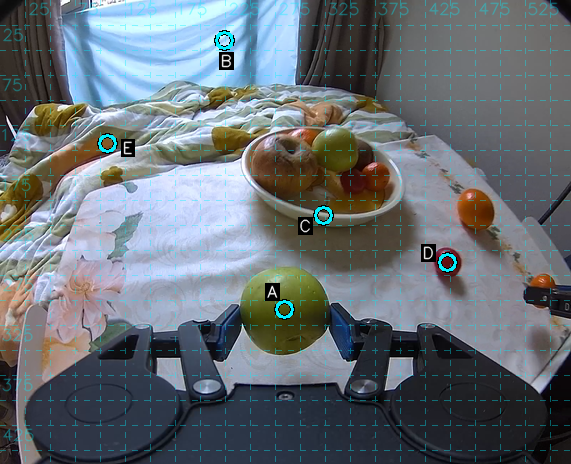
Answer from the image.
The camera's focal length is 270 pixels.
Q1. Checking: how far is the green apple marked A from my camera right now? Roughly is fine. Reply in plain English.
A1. The depth at the green apple marked A is 12 centimeters.

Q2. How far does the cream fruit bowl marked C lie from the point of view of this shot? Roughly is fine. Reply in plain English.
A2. From the lens, the cream fruit bowl marked C is about 23 centimeters away.

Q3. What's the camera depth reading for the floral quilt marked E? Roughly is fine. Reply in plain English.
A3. The floral quilt marked E appears at a camera distance of 64 centimeters.

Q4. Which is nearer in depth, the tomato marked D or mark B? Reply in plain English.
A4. Between the tomato marked D and mark B, the one that comes first in depth is the tomato marked D.

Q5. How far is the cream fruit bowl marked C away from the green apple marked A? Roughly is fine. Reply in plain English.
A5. The cream fruit bowl marked C and the green apple marked A are 13 centimeters apart.

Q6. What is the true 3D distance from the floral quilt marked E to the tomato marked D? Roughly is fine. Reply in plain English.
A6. The straight-line distance between the floral quilt marked E and the tomato marked D is 89 centimeters.

